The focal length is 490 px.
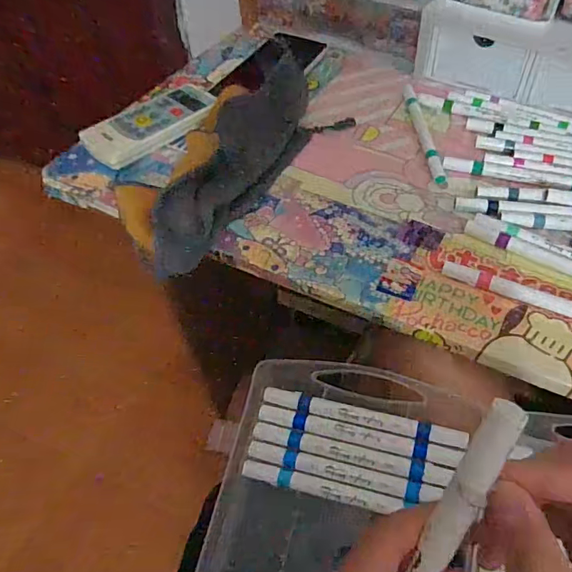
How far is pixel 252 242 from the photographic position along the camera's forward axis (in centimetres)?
41.7

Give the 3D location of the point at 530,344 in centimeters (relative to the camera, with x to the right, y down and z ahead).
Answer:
(18.5, 4.5, 33.8)

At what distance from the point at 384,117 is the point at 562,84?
20.7 centimetres

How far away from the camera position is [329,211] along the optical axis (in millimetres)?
438

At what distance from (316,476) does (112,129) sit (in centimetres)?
37.2

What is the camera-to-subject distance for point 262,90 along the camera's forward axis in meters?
0.526

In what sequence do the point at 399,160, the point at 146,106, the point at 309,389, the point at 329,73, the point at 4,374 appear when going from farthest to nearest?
the point at 329,73
the point at 146,106
the point at 399,160
the point at 309,389
the point at 4,374

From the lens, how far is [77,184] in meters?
0.482

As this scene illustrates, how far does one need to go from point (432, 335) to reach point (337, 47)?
1.426 feet

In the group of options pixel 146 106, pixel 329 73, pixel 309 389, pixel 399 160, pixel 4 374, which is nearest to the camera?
pixel 4 374

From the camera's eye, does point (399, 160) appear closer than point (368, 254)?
No

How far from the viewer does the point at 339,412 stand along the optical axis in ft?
1.250

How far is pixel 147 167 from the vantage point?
488mm

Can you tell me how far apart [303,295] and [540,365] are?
0.188m

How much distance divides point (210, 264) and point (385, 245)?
5.70 inches

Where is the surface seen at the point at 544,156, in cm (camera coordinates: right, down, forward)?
(26.1, -13.0, 45.2)

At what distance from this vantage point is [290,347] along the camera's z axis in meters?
0.395

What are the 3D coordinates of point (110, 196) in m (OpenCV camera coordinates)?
(-0.148, -0.078, 0.460)

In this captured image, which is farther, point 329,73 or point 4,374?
point 329,73

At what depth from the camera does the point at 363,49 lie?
0.599 meters

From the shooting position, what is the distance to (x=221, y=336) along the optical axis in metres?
0.399

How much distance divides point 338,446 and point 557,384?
0.555 ft

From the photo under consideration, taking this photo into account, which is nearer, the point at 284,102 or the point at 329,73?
the point at 284,102
